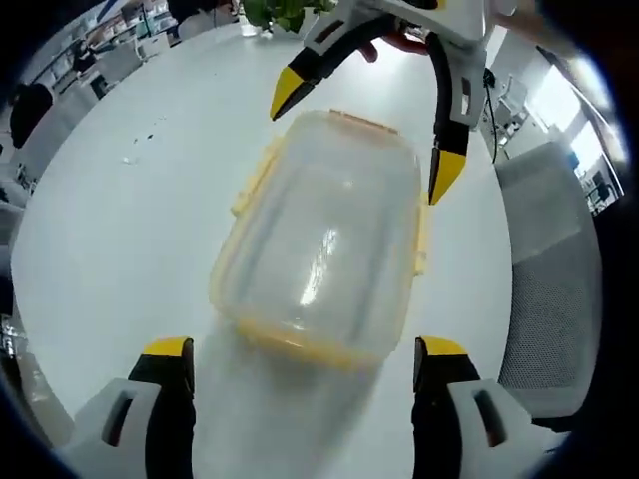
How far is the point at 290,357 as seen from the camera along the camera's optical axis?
0.15 meters

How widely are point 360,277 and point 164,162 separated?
0.28m

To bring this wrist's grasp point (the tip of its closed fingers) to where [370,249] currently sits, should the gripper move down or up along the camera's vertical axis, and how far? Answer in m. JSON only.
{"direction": "up", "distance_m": 0.043}

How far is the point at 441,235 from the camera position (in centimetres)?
21.0

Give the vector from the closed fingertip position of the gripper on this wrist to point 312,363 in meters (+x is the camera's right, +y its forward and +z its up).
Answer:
(0.002, 0.030, -0.050)

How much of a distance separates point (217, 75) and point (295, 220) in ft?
1.32

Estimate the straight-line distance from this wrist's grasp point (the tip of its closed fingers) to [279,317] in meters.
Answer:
0.05

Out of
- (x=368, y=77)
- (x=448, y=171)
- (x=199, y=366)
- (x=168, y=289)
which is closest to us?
(x=448, y=171)

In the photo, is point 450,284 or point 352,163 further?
point 352,163

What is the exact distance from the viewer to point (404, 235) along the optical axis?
0.20 m

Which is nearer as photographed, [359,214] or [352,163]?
[359,214]

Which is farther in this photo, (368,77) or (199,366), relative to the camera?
(368,77)

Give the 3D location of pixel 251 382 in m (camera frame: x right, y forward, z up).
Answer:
(-0.052, 0.143, -0.118)

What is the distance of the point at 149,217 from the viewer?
188 millimetres

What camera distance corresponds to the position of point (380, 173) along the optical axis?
0.23 metres

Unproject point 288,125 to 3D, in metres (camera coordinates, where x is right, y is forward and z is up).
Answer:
(-0.033, 0.250, 0.156)

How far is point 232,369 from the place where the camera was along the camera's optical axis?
0.15 m

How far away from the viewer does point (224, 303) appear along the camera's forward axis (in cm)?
16.6

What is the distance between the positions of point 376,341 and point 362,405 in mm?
63

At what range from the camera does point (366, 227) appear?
20.4 cm

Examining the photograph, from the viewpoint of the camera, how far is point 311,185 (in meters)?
0.22

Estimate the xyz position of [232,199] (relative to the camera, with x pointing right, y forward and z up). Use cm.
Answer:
(-8.3, 20.3, 4.4)

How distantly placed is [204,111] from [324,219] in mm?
270

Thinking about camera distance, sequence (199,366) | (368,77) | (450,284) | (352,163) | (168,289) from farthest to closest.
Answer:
(368,77) → (352,163) → (450,284) → (168,289) → (199,366)

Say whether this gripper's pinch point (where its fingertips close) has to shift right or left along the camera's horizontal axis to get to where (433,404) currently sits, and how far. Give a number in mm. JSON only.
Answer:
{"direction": "right", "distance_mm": 44}

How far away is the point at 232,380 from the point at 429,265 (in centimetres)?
21.8

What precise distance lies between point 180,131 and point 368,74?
39.8 cm
